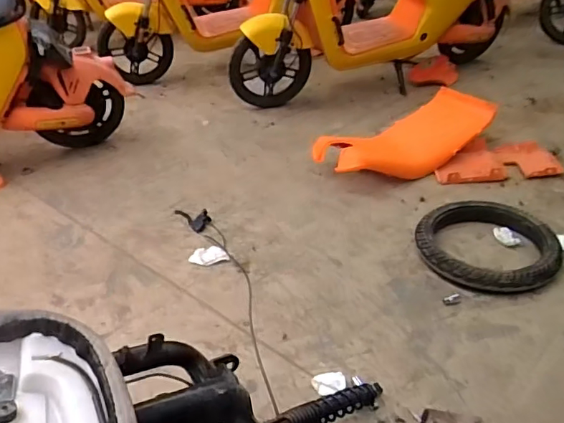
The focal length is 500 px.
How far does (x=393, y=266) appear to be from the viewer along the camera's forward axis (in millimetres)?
1296

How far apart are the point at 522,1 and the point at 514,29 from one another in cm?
11.4

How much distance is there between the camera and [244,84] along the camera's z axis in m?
2.10

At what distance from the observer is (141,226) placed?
1566mm

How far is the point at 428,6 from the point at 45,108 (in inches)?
57.09

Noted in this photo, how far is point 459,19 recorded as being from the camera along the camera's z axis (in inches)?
76.54

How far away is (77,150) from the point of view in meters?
2.00

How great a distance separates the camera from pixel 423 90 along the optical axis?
6.593 ft

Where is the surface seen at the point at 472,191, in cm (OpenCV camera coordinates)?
(55.5, -5.9, 147.1)

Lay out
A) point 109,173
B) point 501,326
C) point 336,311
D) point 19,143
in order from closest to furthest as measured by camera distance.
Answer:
point 501,326
point 336,311
point 109,173
point 19,143

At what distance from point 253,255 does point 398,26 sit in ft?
3.71

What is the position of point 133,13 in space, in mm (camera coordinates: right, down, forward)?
(-665, -888, 2246)

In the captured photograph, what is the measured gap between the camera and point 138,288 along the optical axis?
53.38 inches

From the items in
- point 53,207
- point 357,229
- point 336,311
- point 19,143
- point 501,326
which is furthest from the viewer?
point 19,143

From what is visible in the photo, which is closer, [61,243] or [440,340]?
[440,340]

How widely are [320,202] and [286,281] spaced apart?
0.34 meters

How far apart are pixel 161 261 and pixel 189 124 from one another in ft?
2.78

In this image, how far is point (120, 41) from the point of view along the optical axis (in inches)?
92.62

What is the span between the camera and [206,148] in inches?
75.04

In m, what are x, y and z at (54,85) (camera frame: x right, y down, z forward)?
(-0.789, -0.437, 1.738)

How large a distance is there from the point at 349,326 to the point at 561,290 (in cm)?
48.7

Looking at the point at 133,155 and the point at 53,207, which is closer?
the point at 53,207

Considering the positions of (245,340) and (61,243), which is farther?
(61,243)
